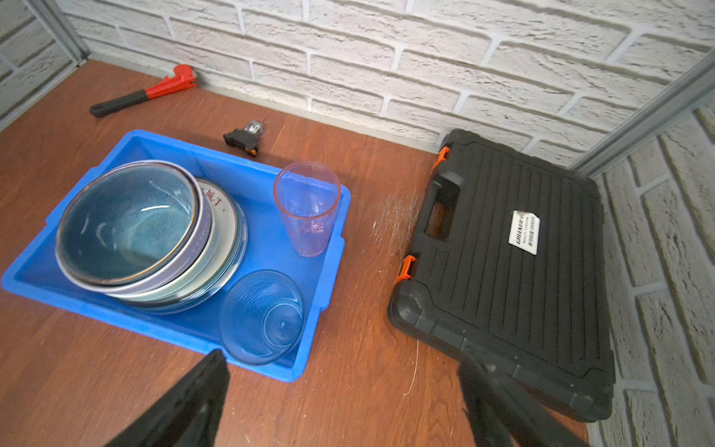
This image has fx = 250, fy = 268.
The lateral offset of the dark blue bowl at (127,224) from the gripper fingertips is 281 millimetres to the left.
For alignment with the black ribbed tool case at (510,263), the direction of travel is right.
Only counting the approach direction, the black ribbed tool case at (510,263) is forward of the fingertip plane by 232 millimetres.
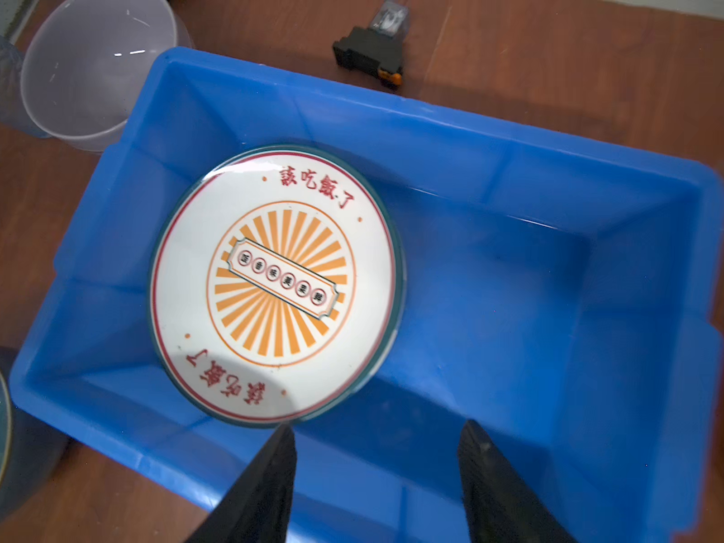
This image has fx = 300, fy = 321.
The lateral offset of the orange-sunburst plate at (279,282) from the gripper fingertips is 75 millimetres to the left.
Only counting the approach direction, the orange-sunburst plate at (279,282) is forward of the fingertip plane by 152 millimetres.
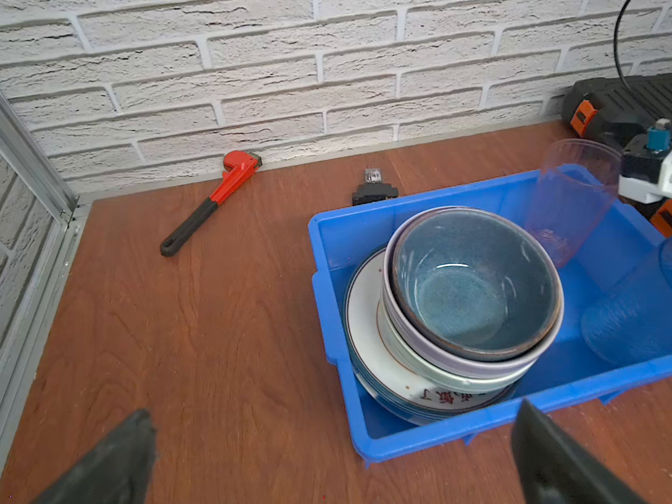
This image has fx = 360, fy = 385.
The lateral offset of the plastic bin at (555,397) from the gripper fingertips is 180 millimetres to the right.
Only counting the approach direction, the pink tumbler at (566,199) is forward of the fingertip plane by 301 millimetres.
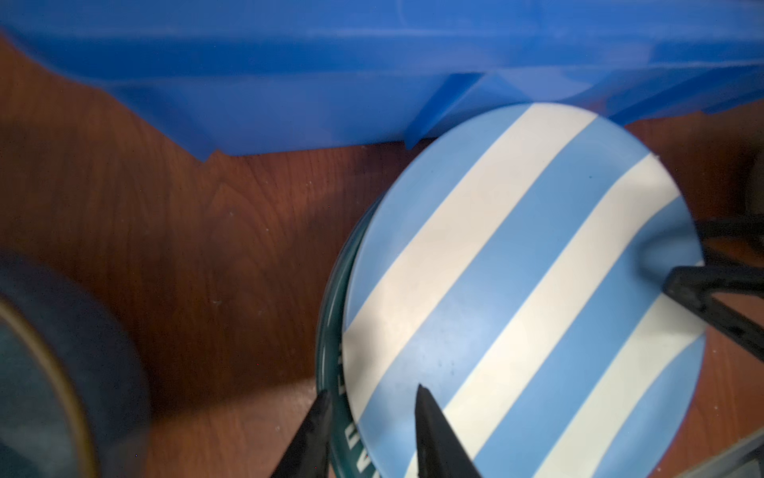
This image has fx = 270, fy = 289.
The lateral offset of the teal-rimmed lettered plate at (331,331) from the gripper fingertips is 18 millimetres to the left.
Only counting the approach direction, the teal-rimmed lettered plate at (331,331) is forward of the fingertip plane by 28 millimetres.
